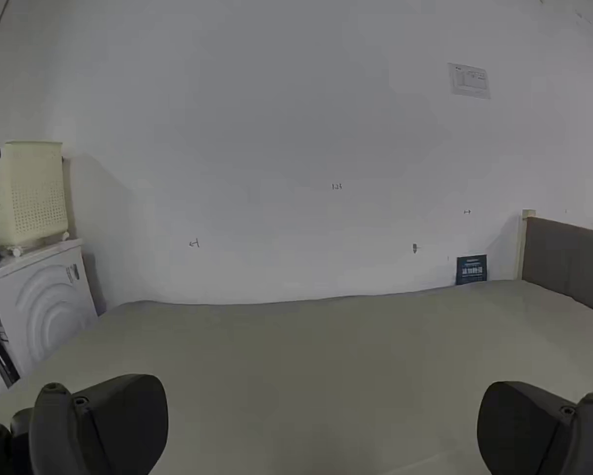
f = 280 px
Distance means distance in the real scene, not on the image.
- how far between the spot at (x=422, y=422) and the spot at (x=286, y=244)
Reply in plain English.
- roughly 87.0 cm
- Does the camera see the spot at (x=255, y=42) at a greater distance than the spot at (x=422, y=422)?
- yes
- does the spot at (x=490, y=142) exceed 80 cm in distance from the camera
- yes
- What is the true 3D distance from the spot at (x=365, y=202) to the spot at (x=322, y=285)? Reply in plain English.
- Just about 40.6 cm.
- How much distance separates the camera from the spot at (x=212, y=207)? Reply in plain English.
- Approximately 117.2 cm.
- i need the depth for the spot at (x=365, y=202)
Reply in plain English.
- Depth: 113.8 cm.
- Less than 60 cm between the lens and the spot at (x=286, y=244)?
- no
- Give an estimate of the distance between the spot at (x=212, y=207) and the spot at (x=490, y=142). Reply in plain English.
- The distance is about 131.8 cm.
